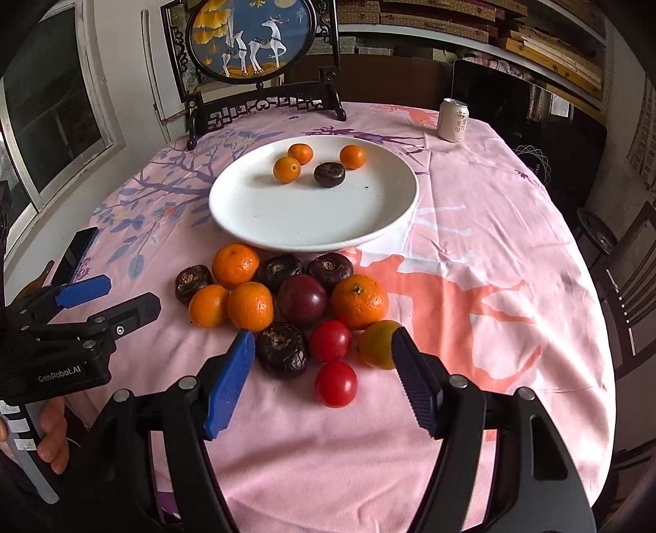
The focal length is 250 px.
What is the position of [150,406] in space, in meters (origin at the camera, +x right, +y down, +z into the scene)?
(-0.060, 0.048, 0.062)

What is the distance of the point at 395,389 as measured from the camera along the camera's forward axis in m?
0.164

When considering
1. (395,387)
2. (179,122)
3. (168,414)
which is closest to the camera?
(168,414)

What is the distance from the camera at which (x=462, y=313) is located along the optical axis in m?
0.194

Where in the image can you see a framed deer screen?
(250,41)

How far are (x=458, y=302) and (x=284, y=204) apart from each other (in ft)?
0.731

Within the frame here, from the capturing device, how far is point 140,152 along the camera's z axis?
1.040 m

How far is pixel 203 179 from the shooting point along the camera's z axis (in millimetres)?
379

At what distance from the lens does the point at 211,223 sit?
295 mm

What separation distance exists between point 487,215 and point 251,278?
0.968 ft

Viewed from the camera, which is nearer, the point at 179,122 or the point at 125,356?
the point at 125,356

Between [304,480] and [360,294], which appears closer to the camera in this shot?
[304,480]

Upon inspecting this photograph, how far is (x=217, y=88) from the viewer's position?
1100 mm

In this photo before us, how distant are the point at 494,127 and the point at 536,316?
1.132m

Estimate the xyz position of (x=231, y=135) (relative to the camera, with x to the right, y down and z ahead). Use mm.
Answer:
(-217, -306, 499)

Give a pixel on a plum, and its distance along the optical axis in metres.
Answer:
(302,302), 0.181 metres

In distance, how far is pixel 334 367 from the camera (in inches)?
6.25

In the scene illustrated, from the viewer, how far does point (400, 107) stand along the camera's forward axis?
0.600m

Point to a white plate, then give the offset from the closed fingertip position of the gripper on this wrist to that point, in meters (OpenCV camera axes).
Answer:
(287, 222), offset (-0.043, -0.088, 0.149)

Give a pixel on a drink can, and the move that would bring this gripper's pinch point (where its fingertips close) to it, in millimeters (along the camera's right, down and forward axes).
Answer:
[454, 120], offset (263, -337, 271)

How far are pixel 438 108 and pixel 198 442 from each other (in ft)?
4.388
